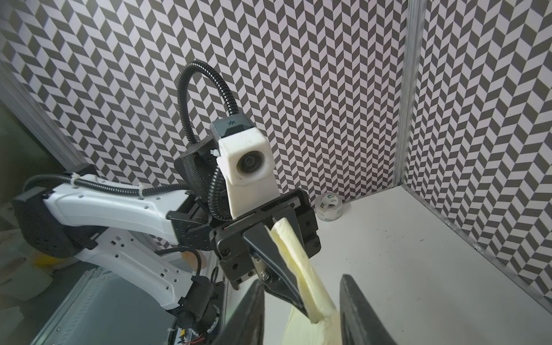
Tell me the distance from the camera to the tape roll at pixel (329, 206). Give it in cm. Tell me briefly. Around 74.4 cm.
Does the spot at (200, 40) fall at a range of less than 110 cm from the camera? yes
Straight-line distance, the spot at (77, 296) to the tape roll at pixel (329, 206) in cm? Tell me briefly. I get 94.1 cm.
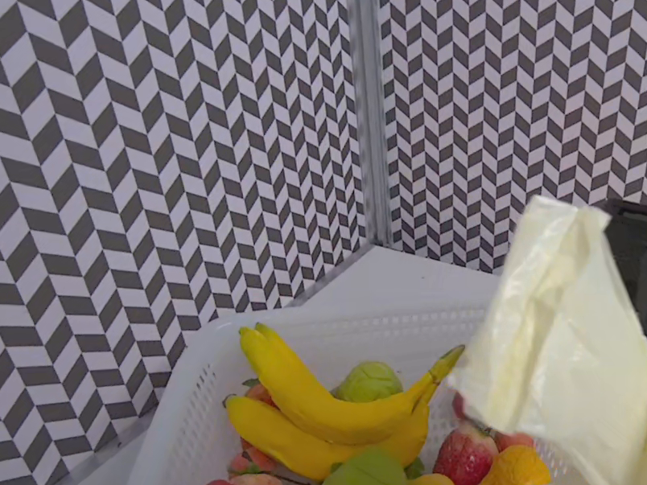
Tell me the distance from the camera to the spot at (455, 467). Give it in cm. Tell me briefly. Around 46.2 cm.
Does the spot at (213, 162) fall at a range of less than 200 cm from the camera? yes
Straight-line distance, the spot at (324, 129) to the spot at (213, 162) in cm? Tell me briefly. I get 19.6 cm.
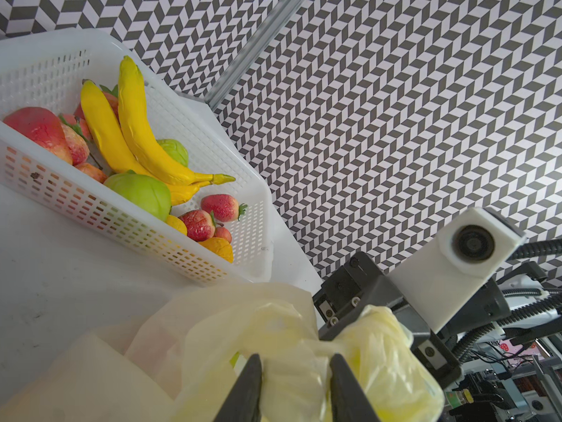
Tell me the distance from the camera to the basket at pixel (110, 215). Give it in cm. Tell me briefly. Around 27.7 cm.
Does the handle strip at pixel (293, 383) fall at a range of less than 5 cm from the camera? no
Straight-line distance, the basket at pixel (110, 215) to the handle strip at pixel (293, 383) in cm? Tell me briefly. I get 28.7 cm.
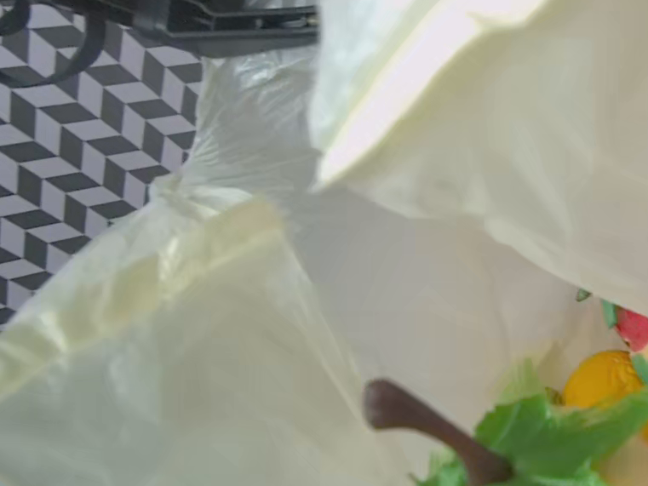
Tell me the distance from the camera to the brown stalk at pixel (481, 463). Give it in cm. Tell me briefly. Around 6.9 cm.
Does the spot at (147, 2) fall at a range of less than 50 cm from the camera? yes
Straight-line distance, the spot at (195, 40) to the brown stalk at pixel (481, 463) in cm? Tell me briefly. I get 20.5 cm.
